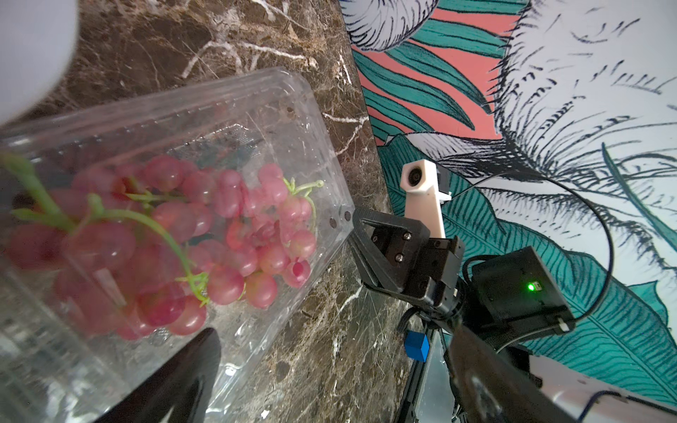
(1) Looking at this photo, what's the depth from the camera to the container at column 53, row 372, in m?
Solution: 0.114 m
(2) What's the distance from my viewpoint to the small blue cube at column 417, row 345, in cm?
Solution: 40.7 cm
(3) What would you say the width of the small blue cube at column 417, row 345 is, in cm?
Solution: 4.4 cm
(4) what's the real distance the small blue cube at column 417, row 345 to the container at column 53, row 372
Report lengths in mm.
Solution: 433 mm
